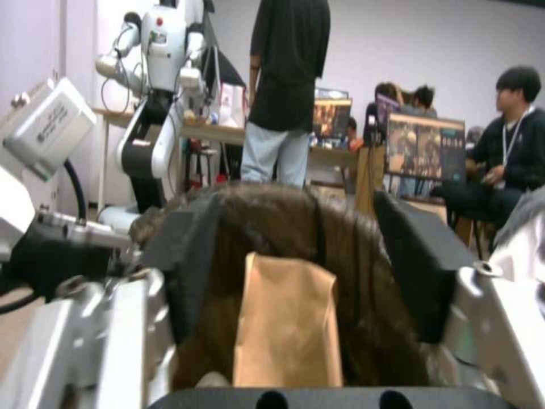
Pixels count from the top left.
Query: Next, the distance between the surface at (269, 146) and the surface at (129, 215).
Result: 0.88 metres.
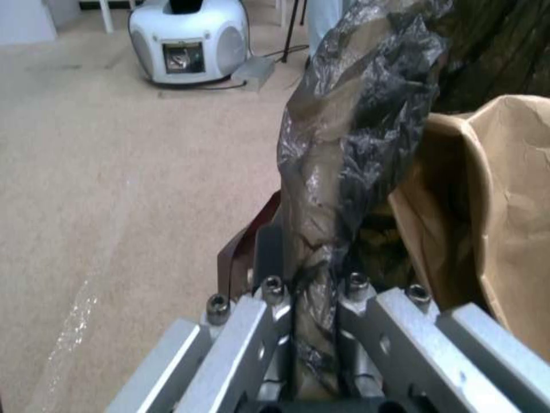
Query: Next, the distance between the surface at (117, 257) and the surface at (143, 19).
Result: 0.94 metres.
